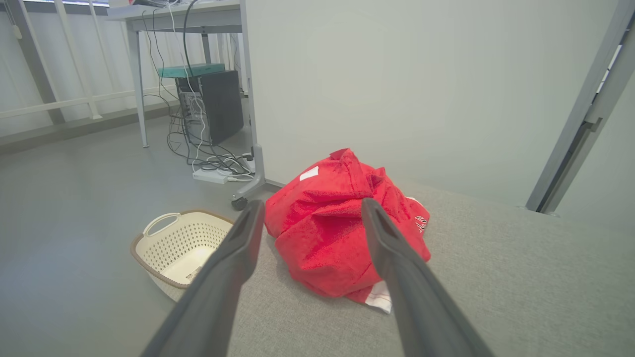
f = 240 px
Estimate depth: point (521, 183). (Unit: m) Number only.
0.653

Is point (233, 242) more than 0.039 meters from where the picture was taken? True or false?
true

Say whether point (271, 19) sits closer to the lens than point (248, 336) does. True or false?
false

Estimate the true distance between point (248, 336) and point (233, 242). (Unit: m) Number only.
0.198

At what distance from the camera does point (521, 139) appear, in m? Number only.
0.612

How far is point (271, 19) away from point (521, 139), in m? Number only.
0.837

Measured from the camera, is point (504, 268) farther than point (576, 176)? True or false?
false

